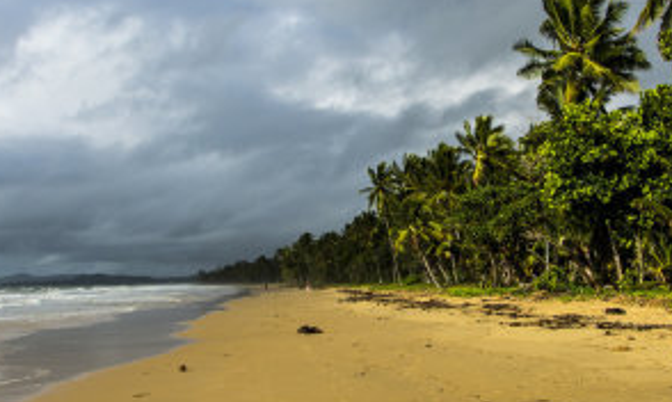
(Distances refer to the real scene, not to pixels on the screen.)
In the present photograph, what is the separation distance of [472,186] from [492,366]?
43261 millimetres

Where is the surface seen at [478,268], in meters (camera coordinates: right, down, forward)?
(12.92, 6.06, 58.58)

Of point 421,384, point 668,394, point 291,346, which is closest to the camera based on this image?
point 668,394

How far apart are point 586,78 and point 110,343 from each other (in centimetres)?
2630

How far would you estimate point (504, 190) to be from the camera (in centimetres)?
3873

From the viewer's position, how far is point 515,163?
4467 cm

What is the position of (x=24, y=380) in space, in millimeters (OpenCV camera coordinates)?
(-5579, 3282, 12865)

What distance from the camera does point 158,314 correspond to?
1498 inches

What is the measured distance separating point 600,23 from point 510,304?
15.7 meters

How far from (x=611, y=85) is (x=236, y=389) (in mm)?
29912

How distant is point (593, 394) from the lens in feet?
25.8

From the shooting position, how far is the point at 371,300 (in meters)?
47.9

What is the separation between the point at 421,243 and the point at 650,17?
135 feet

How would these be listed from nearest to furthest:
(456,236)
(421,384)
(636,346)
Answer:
(421,384) < (636,346) < (456,236)

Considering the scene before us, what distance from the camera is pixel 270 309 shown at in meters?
41.0

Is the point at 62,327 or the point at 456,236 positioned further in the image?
the point at 456,236

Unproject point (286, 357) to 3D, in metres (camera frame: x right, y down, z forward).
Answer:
(-0.96, 3.29, 14.16)

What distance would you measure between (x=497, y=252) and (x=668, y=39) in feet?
90.5

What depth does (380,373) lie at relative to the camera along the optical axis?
35.4 ft

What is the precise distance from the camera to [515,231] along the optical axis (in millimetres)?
39377

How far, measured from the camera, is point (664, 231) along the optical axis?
27678 mm

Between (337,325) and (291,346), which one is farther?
(337,325)

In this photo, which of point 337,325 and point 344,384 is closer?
point 344,384
